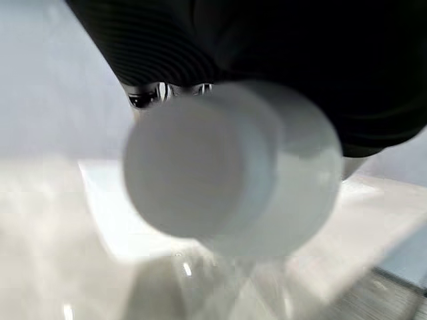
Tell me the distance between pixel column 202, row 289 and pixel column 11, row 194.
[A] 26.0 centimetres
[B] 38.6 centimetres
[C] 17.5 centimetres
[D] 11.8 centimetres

[A]

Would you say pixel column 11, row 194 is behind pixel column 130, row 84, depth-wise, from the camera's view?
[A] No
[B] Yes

[B]

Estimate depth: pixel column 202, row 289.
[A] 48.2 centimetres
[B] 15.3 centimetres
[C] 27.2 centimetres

[B]

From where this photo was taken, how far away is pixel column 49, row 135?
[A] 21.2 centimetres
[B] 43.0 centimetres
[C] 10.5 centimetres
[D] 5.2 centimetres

[B]

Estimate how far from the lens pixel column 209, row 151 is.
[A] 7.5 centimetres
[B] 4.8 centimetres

[B]

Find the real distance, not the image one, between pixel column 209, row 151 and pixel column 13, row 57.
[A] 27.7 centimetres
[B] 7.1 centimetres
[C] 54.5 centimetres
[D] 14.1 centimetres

[C]

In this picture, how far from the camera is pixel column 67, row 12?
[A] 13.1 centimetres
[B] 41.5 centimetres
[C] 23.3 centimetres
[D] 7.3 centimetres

[B]

